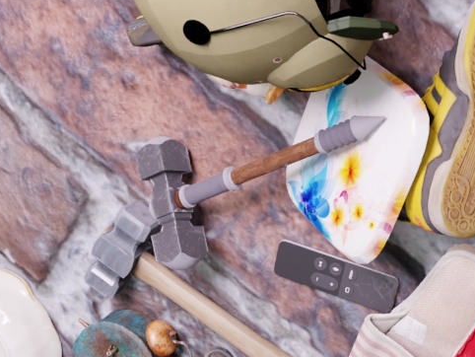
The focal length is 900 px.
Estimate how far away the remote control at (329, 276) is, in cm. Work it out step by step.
Edges: (276, 256), (396, 297)
Physical span across the view ~ 14.5 cm
Span in pixels = sqrt((396 - 276)**2 + (297 - 256)**2) = 127 px
Distance from the camera = focal length * physical span / span in pixels = 900 * 14.5 / 127 = 102.8 cm
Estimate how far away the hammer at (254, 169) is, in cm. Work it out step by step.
Edges: (139, 152), (385, 121)
Physical span across the view ~ 26.0 cm
Span in pixels = sqrt((385 - 139)**2 + (152 - 121)**2) = 248 px
Distance from the camera = focal length * physical span / span in pixels = 900 * 26.0 / 248 = 94.4 cm
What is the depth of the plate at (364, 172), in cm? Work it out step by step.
Edges: (389, 70), (320, 233)
Physical span across the view ~ 17.9 cm
Span in pixels = sqrt((389 - 320)**2 + (233 - 70)**2) = 177 px
Distance from the camera = focal length * physical span / span in pixels = 900 * 17.9 / 177 = 91.0 cm
